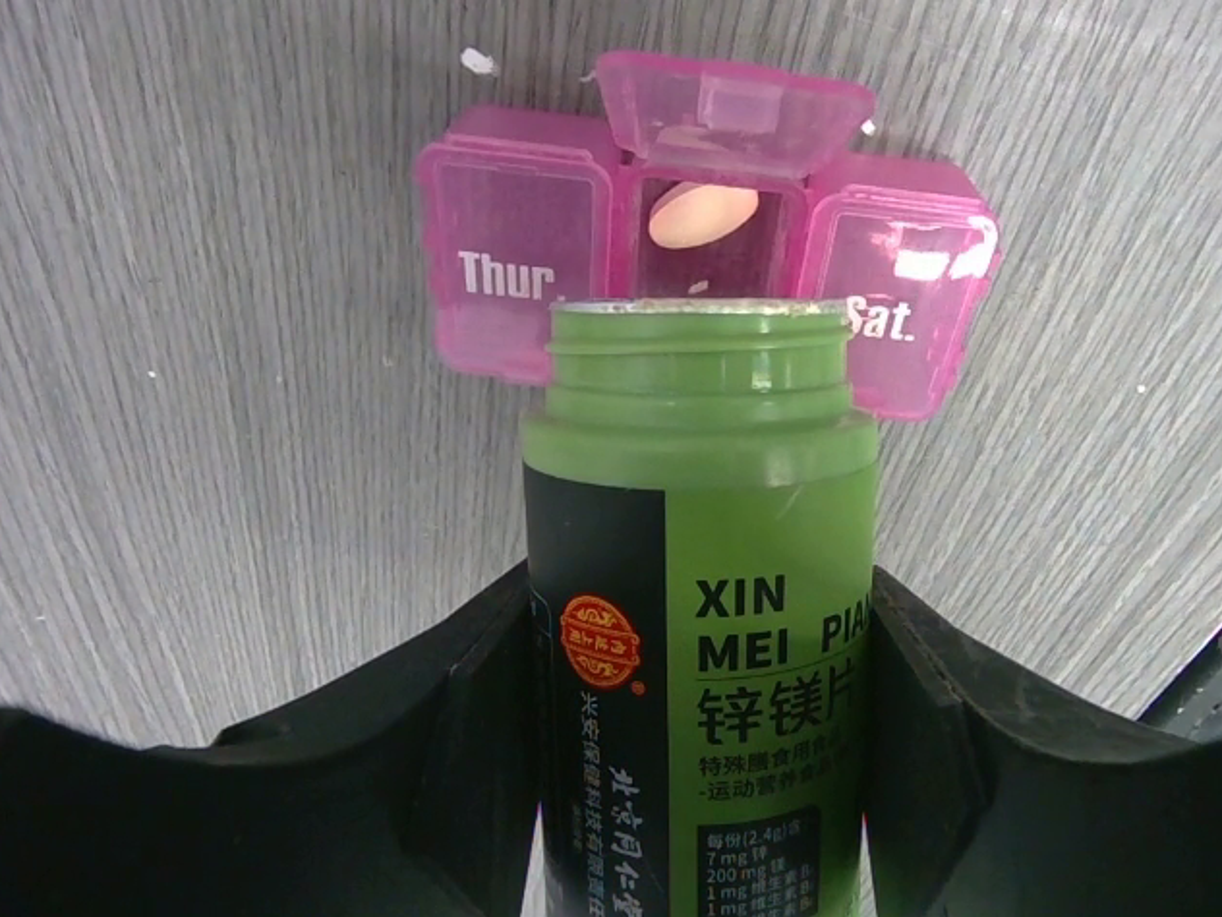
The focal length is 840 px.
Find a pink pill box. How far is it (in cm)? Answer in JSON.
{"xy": [869, 231], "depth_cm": 12.2}
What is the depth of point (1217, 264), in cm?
14.8
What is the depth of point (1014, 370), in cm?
16.3
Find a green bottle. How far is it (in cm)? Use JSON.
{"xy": [698, 440], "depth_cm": 9.3}
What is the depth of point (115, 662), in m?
0.227
